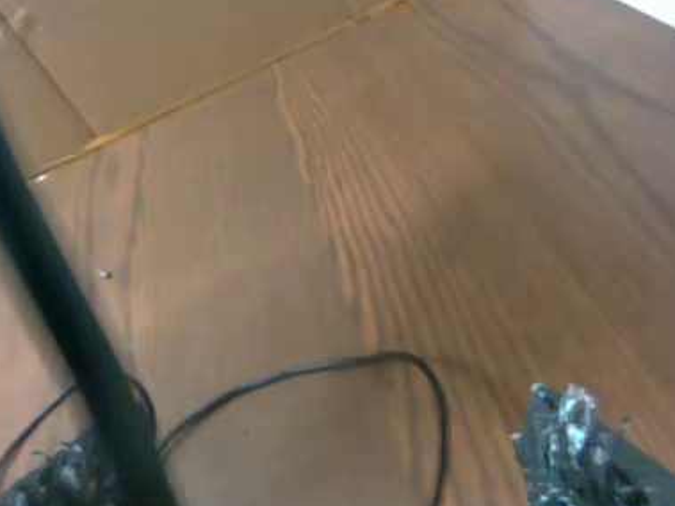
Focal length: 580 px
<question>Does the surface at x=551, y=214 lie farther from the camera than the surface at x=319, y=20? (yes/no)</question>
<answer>no</answer>
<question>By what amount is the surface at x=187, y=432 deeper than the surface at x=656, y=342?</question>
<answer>2.9 inches</answer>
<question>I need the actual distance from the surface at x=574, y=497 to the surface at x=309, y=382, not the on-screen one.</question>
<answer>12.6 inches</answer>
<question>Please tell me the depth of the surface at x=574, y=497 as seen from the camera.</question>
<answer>3.1 inches</answer>
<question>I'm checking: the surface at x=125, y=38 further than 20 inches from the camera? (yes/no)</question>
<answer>yes</answer>
